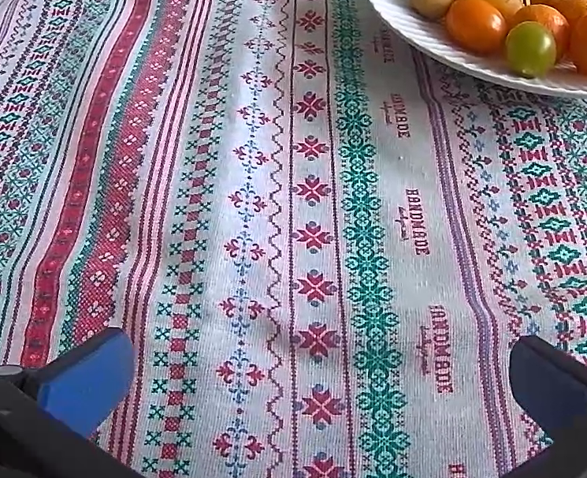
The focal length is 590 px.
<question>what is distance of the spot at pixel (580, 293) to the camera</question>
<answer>The spot at pixel (580, 293) is at a depth of 23.3 centimetres.</answer>
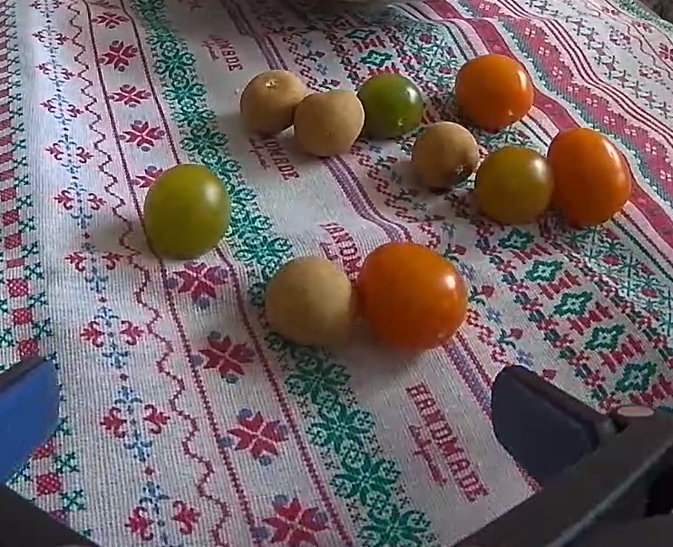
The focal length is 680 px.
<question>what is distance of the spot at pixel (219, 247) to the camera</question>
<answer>The spot at pixel (219, 247) is at a depth of 22.2 centimetres.</answer>
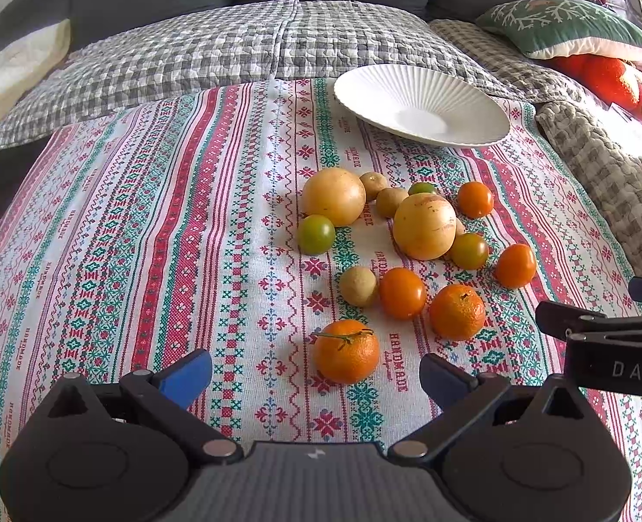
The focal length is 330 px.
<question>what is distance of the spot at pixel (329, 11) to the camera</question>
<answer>The spot at pixel (329, 11) is at a depth of 60.4 centimetres.</answer>
